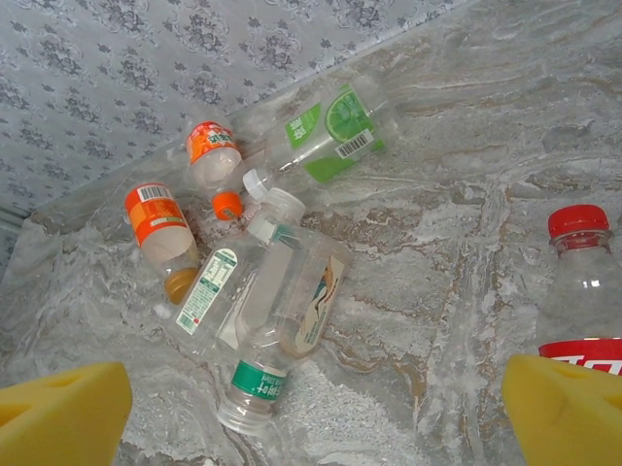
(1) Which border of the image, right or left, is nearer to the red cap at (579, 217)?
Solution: right
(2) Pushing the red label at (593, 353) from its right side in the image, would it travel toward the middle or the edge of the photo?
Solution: the middle
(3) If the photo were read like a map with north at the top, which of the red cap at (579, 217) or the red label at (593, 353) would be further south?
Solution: the red label
